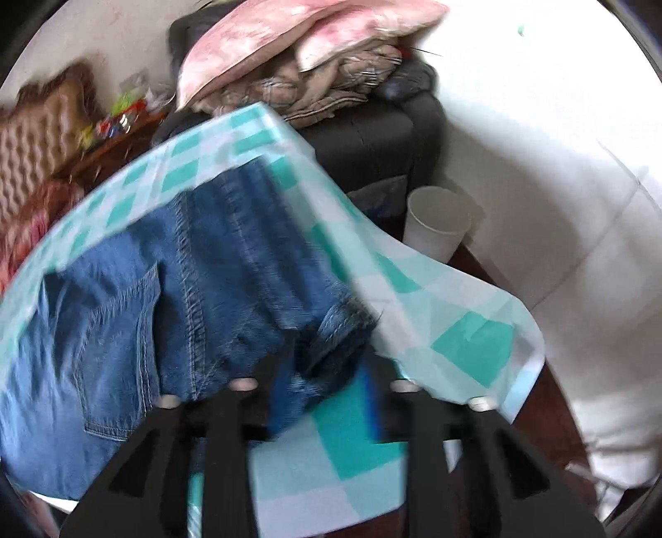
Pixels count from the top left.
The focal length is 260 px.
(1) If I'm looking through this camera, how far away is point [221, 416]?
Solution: 6.1 centimeters.
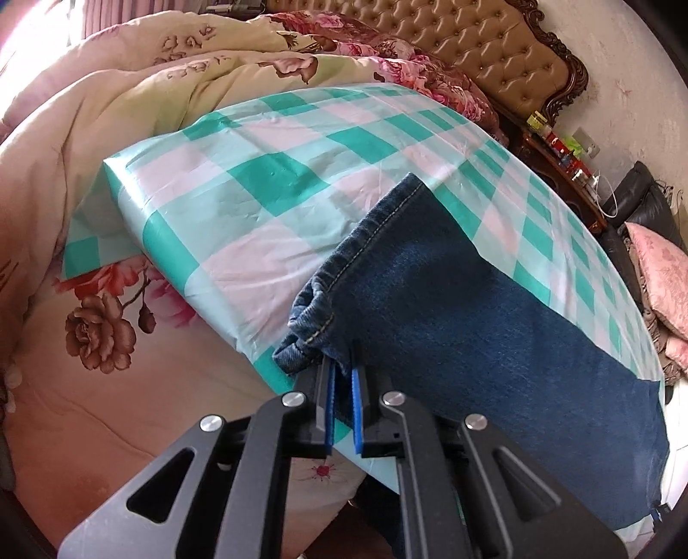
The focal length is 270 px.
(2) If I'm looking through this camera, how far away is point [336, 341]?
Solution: 10.7 centimeters.
